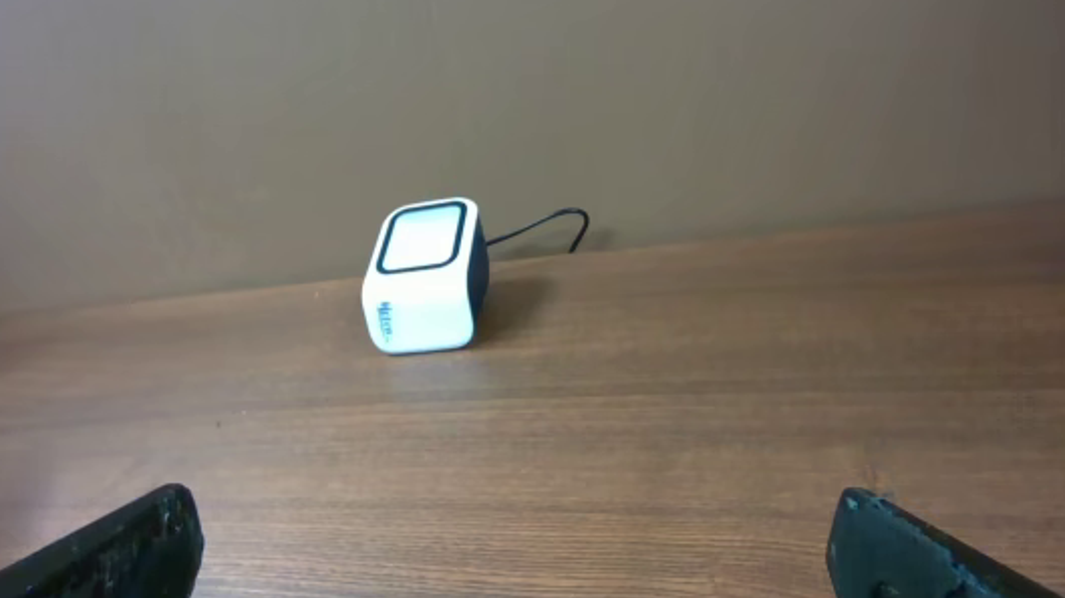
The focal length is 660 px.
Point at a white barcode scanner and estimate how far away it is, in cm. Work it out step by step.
Position in the image: (429, 262)
Edges: (367, 275), (488, 275)
Size in the image = 488 - 367 = 121 px
Real size: about 9.8 cm
Distance = focal length * real size / size in the image = 660 * 9.8 / 121 = 53.5 cm
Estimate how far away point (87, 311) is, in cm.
80.5
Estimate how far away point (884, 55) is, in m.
0.53
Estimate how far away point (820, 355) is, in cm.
41.6
